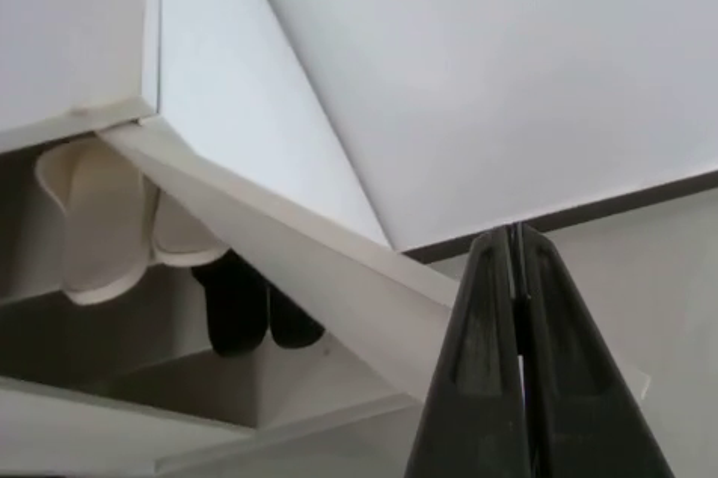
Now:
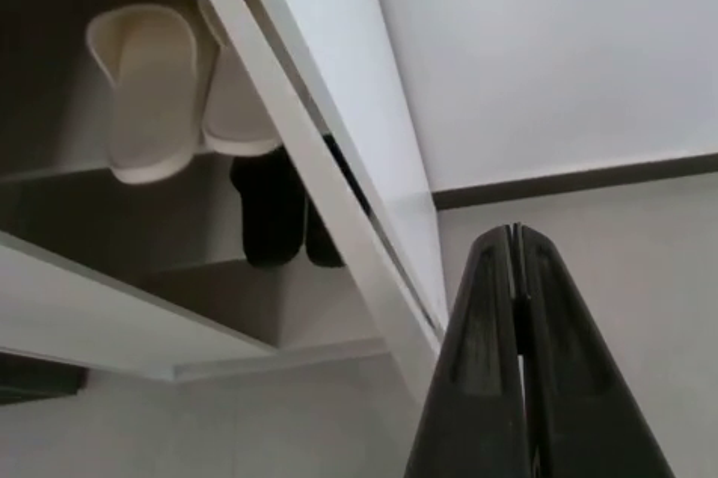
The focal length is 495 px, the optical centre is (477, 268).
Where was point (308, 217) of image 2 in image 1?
[271, 306]
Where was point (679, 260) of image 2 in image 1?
[641, 290]
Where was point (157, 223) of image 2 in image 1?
[123, 325]
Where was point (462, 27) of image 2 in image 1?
[398, 107]
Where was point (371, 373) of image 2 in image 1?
[356, 440]
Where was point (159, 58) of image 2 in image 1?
[106, 183]
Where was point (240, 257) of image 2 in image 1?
[207, 347]
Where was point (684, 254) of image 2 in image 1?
[644, 283]
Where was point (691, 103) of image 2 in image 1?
[627, 144]
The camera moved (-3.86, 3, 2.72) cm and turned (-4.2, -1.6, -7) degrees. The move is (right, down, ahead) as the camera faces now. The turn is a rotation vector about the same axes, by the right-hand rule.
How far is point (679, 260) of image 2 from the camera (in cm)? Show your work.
Same point in image 1: (641, 290)
Lens distortion: small
With the camera's turn undone = (641, 290) rotated by (4.2, 1.6, 7) degrees = (654, 275)
Disparity in x = 654 - 679 = -25 px
Pixels from centre = 654 - 477 = 177 px
Depth = (focal length * move right - pixels from centre * move ahead) / disparity = (495 * (-3.86) - 177 * 2.72) / (-25) = (-1910.7 - 481.44) / (-25) = -2392.14 / (-25) = 95.7 cm
